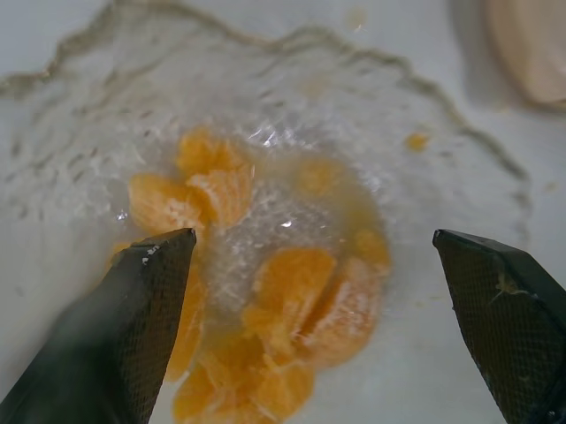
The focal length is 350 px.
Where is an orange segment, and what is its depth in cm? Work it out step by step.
Location: (337, 331)
Endpoints: (315, 364), (375, 273)
Size in the image = √((375 - 315)² + (364 - 273)²) = 109 px
Real size ≈ 4.6 cm
Depth = focal length × real size / size in the image = 350 × 4.6 / 109 = 14.8 cm
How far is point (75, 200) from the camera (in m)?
0.132
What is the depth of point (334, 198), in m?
0.162
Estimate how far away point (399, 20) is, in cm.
16.1
